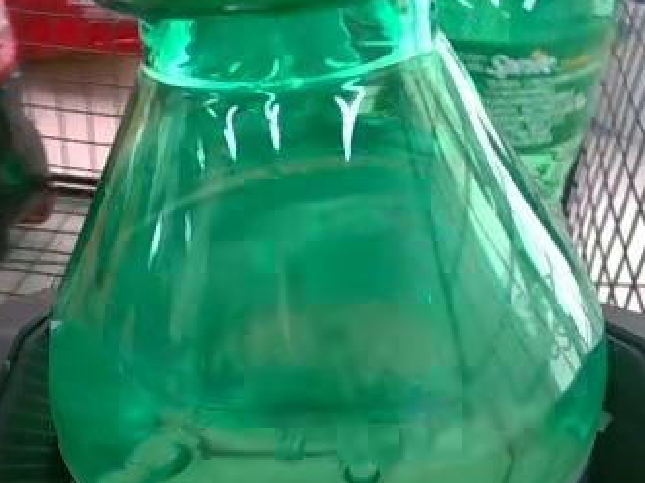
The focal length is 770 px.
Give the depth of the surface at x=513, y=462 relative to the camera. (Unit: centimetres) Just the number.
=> 6.8
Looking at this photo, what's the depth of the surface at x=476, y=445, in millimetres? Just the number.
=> 66
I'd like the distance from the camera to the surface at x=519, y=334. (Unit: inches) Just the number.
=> 2.7
